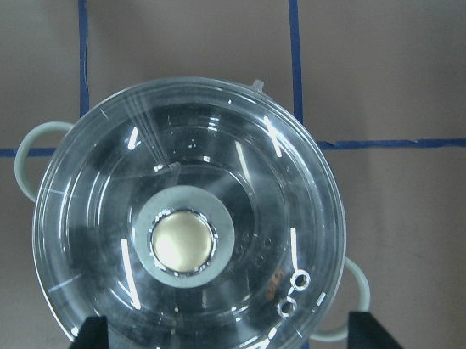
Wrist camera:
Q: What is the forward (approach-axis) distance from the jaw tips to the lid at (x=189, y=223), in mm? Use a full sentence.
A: Measured along the approach axis, the fingertips are short of the lid at (x=189, y=223) by 88 mm.
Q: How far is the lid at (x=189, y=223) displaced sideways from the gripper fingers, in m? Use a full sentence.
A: With respect to the gripper tips, the lateral displacement of the lid at (x=189, y=223) is 0.017 m left.
